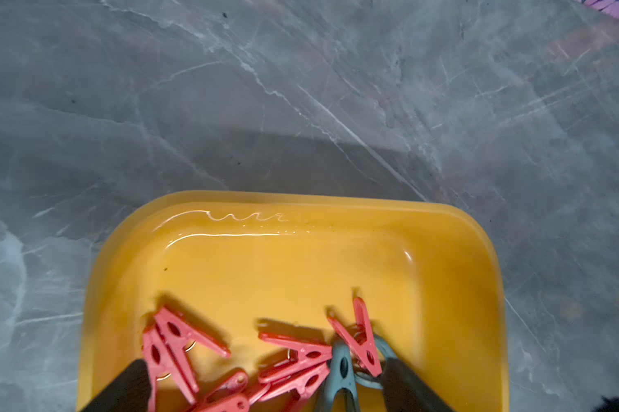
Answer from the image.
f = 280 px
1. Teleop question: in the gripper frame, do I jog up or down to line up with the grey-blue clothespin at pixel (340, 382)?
down
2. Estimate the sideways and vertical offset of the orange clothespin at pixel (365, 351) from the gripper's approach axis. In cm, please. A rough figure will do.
right: 7 centimeters and down: 9 centimeters
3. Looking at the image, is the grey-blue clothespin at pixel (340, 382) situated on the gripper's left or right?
right
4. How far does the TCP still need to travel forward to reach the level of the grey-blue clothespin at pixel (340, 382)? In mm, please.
65 millimeters
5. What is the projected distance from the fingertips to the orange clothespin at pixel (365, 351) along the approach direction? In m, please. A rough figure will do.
0.08 meters
